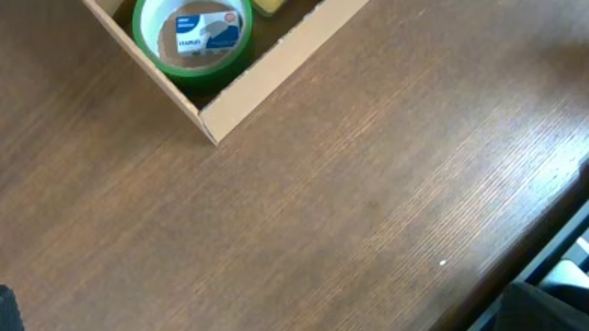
Prompt: what depth is the point at (x=39, y=133) at
A) 60.6 centimetres
B) 39.0 centimetres
C) 146.0 centimetres
D) 94.0 centimetres
Response: B

Prompt: what depth is the point at (x=201, y=81) at
A) 68.3 centimetres
B) 129.9 centimetres
C) 35.9 centimetres
D) 18.9 centimetres
Response: C

Prompt: what depth is the point at (x=562, y=196) at
A) 7.5 centimetres
B) 13.1 centimetres
C) 22.9 centimetres
D) 40.1 centimetres
Response: D

Prompt: what depth is the point at (x=163, y=286) at
A) 59.5 centimetres
B) 38.0 centimetres
C) 146.2 centimetres
D) 93.3 centimetres
Response: B

Prompt: what depth is the point at (x=39, y=182) at
A) 18.1 centimetres
B) 38.6 centimetres
C) 8.5 centimetres
Response: B

